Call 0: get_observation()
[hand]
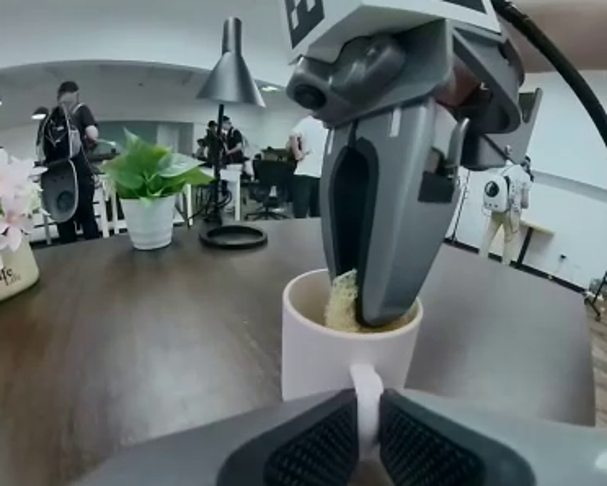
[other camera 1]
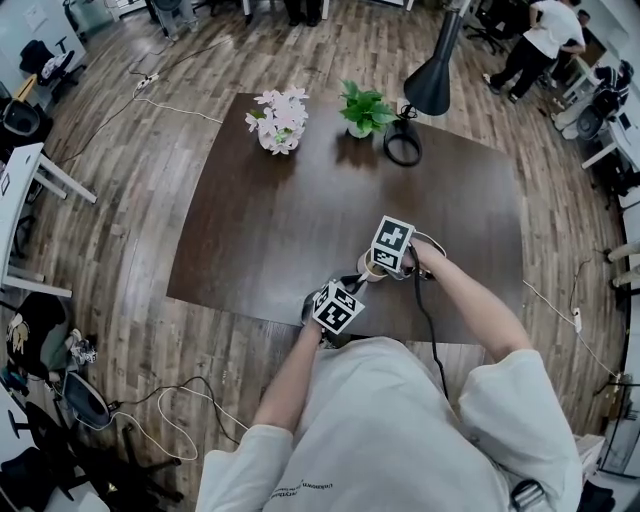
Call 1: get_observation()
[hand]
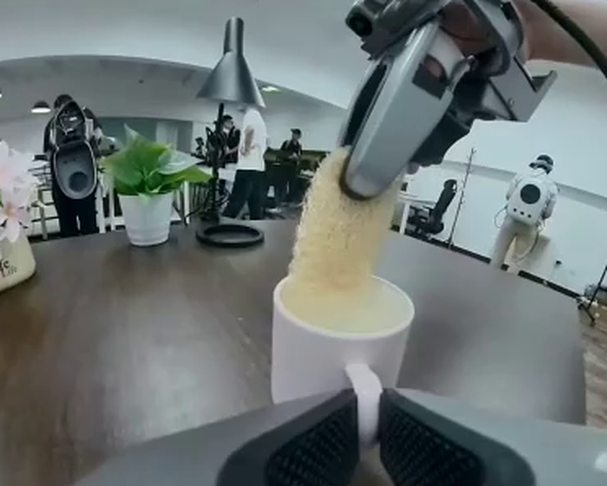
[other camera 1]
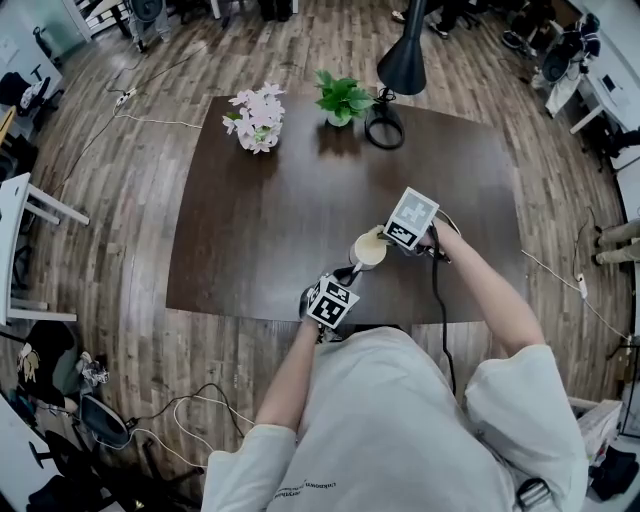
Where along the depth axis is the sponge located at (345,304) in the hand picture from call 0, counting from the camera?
5 inches
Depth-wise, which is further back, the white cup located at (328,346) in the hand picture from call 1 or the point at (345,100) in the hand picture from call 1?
the point at (345,100) in the hand picture from call 1
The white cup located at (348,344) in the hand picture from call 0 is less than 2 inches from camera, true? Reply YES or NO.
NO
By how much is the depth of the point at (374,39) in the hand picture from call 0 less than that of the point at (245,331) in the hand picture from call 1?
6 inches
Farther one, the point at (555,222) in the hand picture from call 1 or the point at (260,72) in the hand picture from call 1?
the point at (260,72) in the hand picture from call 1
